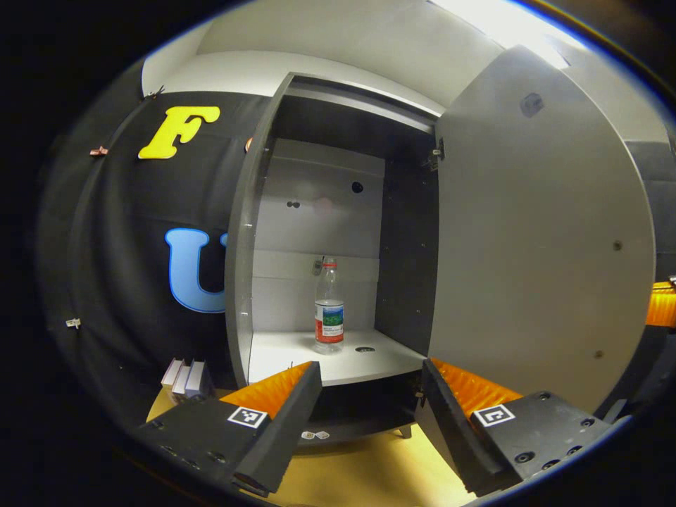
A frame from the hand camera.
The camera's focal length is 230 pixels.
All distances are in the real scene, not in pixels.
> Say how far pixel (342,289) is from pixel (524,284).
46.4 centimetres
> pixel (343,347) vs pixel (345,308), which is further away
pixel (345,308)
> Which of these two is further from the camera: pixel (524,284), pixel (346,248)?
pixel (346,248)
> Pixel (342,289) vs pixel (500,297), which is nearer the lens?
pixel (500,297)
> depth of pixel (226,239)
68.7 centimetres
